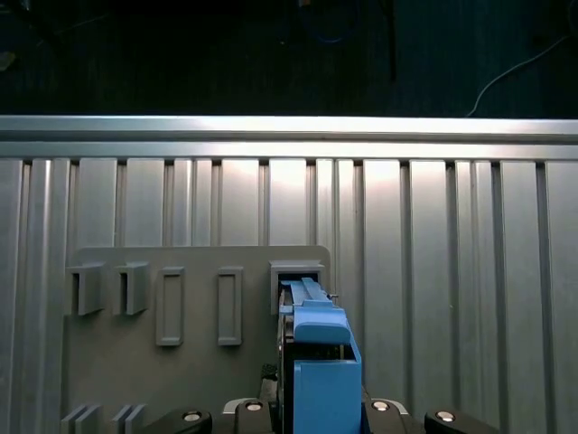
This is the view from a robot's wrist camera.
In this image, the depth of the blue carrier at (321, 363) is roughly 4.3 inches.
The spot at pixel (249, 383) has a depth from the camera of 11.1 inches.
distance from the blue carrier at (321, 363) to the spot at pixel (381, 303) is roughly 7.8 inches
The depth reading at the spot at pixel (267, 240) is 11.7 inches.
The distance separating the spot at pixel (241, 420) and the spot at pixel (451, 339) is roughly 9.7 inches.
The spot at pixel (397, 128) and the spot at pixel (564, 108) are 45.8 inches apart.
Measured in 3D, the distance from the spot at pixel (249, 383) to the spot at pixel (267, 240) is 4.5 inches.
